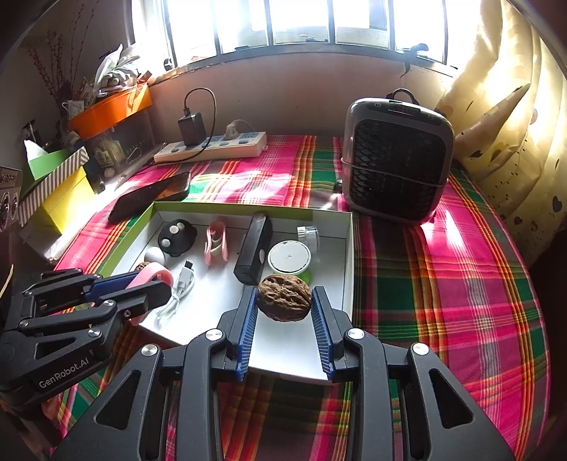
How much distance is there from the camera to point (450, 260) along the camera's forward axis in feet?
0.614

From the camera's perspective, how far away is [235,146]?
37.1 cm

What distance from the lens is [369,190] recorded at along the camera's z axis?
21.4 centimetres

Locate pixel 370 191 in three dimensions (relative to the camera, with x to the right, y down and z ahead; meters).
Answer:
(0.093, -0.049, 0.214)

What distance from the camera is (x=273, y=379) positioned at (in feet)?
0.439

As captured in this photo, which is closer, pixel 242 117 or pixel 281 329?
pixel 281 329

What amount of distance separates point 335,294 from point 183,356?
0.136m

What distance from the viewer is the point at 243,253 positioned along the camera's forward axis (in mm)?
185

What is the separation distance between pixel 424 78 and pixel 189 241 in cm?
56.1

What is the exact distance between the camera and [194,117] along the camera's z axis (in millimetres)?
368

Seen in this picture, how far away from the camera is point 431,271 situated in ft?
0.597

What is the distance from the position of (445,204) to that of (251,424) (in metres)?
0.349

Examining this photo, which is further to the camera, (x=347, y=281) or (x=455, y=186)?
(x=455, y=186)

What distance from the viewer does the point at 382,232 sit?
0.734 feet

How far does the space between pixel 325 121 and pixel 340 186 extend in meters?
0.265

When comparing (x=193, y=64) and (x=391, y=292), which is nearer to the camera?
(x=391, y=292)

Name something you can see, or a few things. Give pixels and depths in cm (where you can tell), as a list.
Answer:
- plaid cloth [443,283]: 17.0 cm
- walnut [285,297]: 10.5 cm
- box [349,248]
- small heater [395,156]: 17.7 cm
- green-based round stand [290,258]: 16.9 cm

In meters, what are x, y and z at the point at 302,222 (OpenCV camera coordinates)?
(0.020, -0.015, 0.214)
